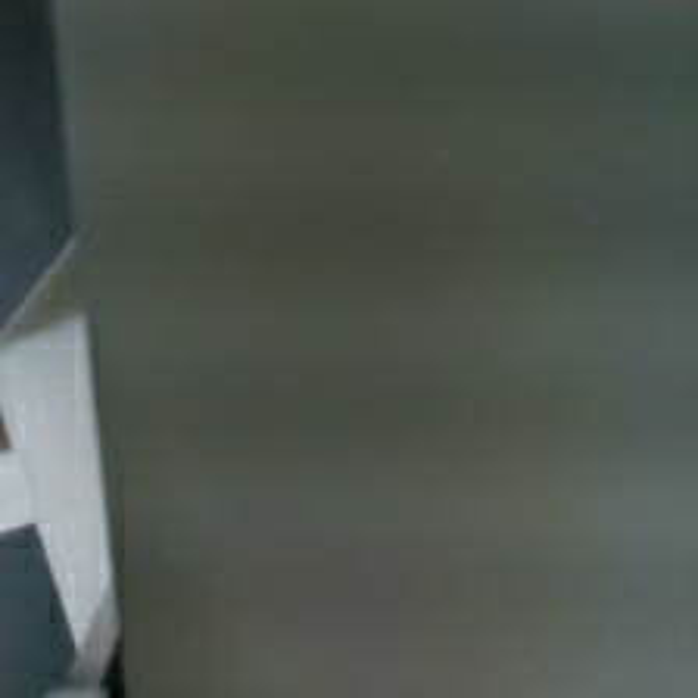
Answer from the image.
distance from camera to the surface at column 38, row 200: 20.8 cm.
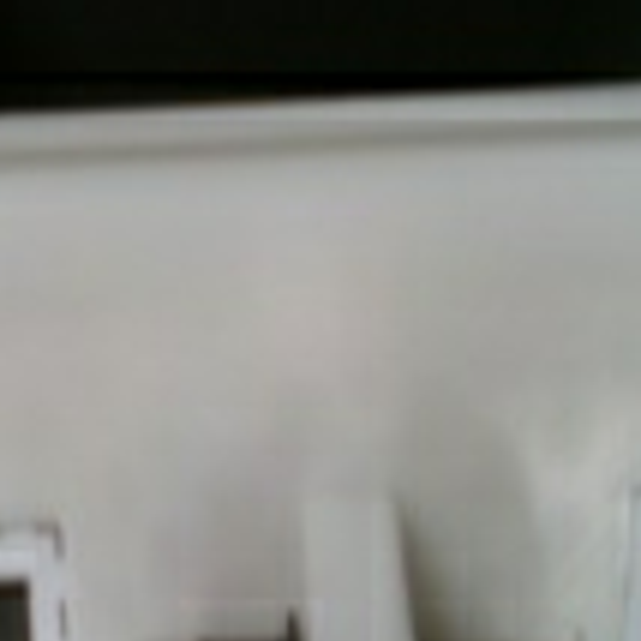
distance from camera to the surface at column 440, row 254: 10.0 cm.
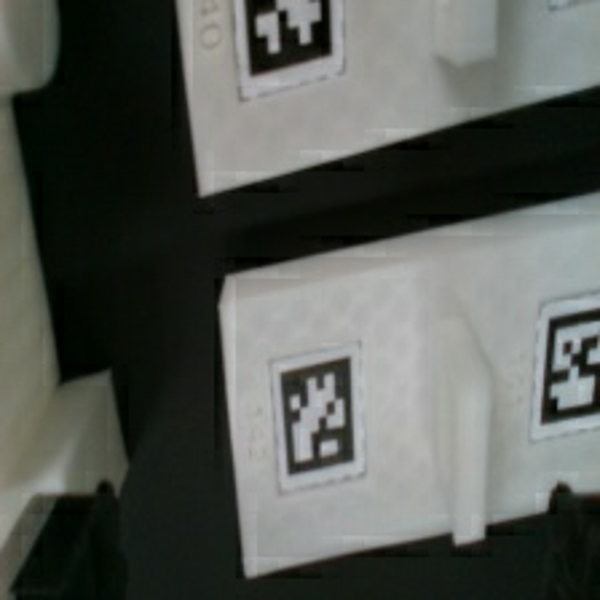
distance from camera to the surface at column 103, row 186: 11.8 cm.
